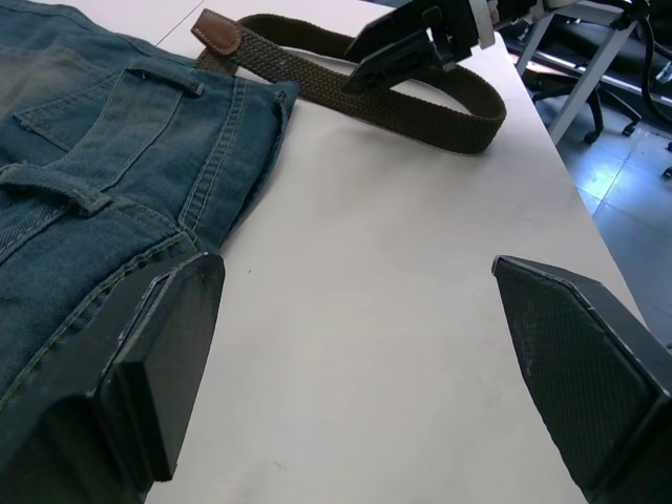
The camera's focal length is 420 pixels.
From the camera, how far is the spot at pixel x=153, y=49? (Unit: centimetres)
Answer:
37.6
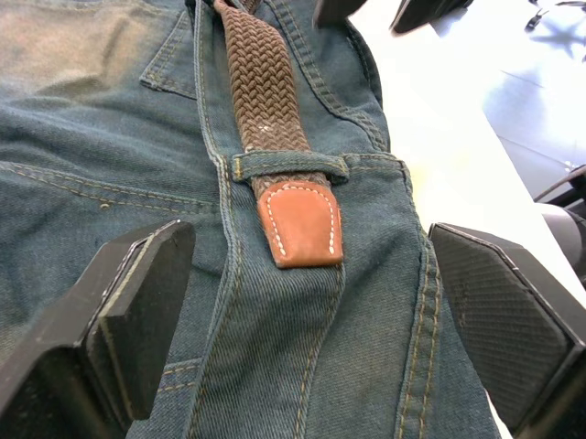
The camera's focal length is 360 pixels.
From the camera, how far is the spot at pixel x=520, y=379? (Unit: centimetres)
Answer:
6.4
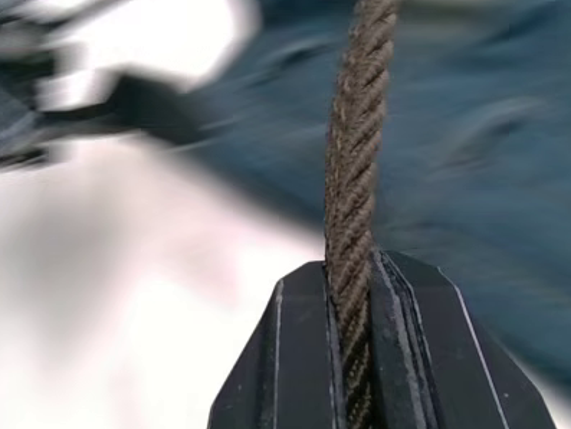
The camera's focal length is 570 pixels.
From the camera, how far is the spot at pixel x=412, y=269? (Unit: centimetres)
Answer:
7.8
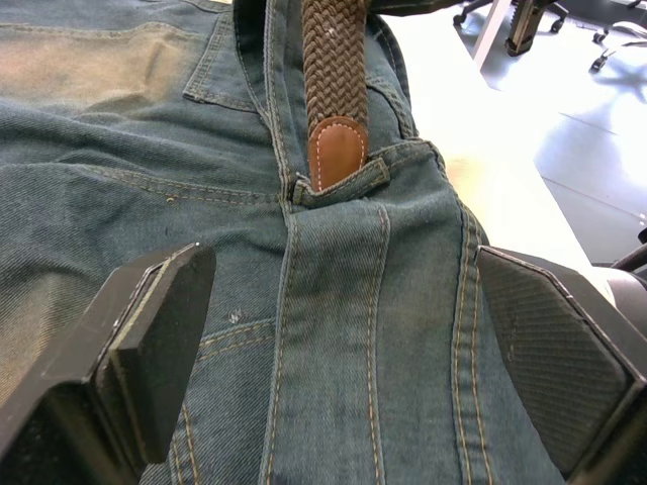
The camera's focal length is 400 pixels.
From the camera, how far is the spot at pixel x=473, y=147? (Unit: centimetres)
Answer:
28.6
